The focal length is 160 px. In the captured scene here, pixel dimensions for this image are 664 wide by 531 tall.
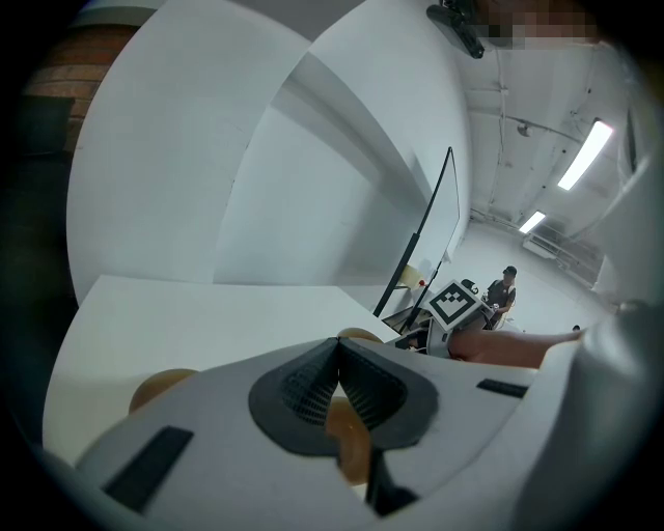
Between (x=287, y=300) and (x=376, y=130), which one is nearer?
(x=287, y=300)

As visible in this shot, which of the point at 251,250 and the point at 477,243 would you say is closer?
the point at 251,250

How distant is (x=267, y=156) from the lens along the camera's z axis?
0.435m

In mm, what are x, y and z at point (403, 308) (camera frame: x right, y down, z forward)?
(1224, 788, 2594)

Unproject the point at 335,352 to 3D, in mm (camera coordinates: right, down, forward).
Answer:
(1, 59, 97)

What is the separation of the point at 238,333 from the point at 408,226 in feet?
4.642

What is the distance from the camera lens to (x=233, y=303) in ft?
1.083

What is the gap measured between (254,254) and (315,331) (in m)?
0.387

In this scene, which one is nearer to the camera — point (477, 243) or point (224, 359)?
point (224, 359)

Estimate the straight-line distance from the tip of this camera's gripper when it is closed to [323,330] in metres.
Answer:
0.301

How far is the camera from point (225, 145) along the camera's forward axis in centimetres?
24.3

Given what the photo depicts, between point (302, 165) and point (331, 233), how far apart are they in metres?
0.350

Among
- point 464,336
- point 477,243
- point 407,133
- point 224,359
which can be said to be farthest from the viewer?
point 477,243

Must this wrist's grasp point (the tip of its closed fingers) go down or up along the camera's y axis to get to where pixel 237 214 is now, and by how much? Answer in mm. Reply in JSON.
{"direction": "up", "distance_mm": 221}

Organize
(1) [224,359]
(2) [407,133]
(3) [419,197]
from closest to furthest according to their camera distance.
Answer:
(1) [224,359], (2) [407,133], (3) [419,197]

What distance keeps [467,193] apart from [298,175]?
3.216 meters

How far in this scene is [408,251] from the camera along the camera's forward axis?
0.758 m

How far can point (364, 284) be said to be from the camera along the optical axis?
1237 mm

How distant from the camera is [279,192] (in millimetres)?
524

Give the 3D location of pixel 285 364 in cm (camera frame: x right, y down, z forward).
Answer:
(-2.4, 5.0, 6.8)

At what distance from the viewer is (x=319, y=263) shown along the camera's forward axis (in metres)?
0.815

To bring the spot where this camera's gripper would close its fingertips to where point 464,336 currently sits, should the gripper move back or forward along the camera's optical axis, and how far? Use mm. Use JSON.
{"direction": "forward", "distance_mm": 52}

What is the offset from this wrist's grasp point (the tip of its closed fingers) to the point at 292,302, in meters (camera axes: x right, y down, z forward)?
(-0.132, 0.059, 0.337)

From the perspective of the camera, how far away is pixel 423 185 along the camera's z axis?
2.937ft

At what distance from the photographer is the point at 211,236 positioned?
30.8 cm

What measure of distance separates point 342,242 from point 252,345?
69.4cm

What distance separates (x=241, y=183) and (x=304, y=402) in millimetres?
564
